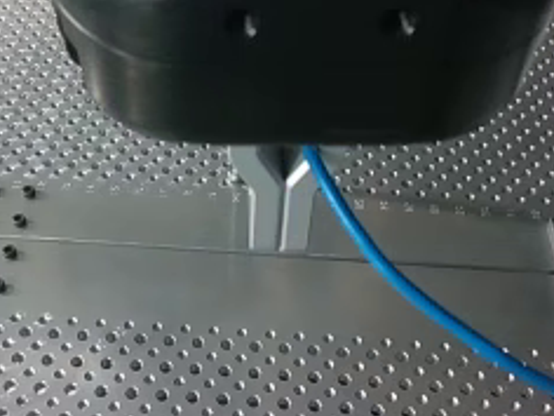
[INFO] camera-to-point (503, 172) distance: 0.615 metres
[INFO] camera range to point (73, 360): 0.476 metres
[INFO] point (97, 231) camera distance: 0.545 metres
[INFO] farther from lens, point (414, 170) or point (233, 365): point (414, 170)
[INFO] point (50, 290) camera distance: 0.508 metres
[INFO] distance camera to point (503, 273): 0.548 metres
